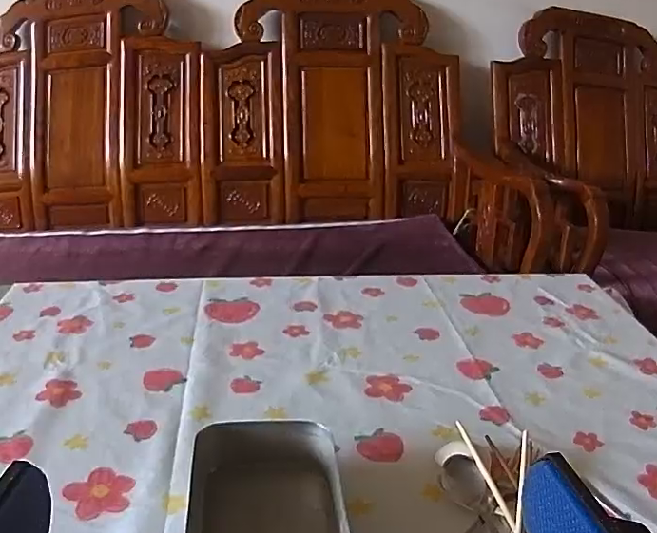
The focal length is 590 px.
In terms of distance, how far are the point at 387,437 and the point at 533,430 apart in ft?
0.545

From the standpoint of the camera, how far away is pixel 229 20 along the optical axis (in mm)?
1505

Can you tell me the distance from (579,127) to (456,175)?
44.1 centimetres

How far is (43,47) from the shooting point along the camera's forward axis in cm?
142.5

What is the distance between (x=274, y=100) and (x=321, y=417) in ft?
3.610

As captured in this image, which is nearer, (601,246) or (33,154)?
(601,246)

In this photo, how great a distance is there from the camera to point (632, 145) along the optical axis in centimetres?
162.1

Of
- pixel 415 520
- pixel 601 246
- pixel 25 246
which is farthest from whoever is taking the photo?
pixel 25 246

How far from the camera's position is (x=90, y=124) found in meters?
1.479

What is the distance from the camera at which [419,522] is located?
0.477 meters

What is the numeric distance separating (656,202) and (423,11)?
3.051 feet

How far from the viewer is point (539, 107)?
1591mm

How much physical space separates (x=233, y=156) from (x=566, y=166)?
0.959 m

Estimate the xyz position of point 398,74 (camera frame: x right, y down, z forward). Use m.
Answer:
(0.197, -0.526, 1.538)

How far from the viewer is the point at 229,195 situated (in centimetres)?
154.8

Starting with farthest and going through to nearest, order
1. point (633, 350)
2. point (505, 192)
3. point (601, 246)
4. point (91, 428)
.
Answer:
point (505, 192)
point (601, 246)
point (633, 350)
point (91, 428)

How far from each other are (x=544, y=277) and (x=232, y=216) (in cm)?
86.9

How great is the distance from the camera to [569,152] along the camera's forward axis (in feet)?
5.286

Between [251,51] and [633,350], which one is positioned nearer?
[633,350]

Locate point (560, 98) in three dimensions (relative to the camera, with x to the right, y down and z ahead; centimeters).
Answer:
(68.8, -49.9, 158.5)

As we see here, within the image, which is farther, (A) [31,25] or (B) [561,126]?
(B) [561,126]

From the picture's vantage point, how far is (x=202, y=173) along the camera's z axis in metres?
1.527

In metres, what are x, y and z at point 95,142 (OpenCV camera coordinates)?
(-0.631, -0.345, 1.488)
